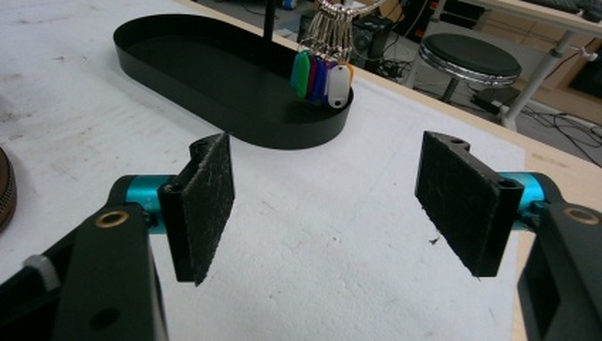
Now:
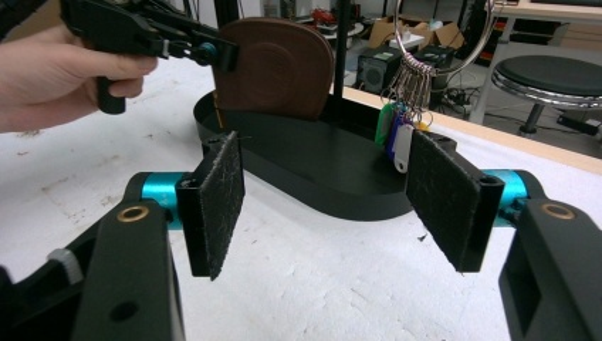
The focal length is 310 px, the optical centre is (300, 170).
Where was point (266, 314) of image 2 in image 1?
hidden
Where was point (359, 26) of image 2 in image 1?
out of view
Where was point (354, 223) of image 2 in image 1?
[272, 151]
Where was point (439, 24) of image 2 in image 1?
out of view
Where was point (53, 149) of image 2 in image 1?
out of view
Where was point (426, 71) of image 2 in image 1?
[345, 15]
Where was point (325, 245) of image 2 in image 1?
[243, 167]
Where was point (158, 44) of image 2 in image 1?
out of view
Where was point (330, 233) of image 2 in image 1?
[248, 158]
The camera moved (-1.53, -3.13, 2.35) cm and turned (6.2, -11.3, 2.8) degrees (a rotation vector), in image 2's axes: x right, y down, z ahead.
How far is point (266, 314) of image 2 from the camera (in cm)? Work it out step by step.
Same point in image 1: hidden, so can't triangulate
Estimated depth ≈ 19.8 cm
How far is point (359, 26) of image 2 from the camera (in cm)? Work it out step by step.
Same point in image 1: out of view, so can't triangulate
Estimated depth ≈ 286.4 cm
